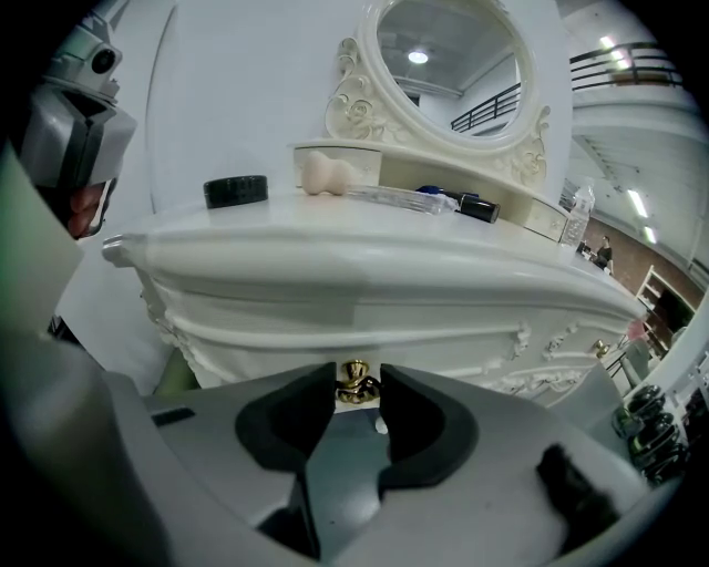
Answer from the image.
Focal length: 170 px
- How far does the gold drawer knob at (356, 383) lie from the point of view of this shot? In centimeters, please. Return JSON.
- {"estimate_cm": 9.4}
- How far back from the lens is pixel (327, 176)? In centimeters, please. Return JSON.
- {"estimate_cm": 13.7}
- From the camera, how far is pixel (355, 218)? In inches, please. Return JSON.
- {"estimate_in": 3.2}
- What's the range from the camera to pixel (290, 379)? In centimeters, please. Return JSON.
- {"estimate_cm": 7.0}
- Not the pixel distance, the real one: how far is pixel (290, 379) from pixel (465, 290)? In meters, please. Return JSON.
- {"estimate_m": 0.088}
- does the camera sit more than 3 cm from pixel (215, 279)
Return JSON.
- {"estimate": true}
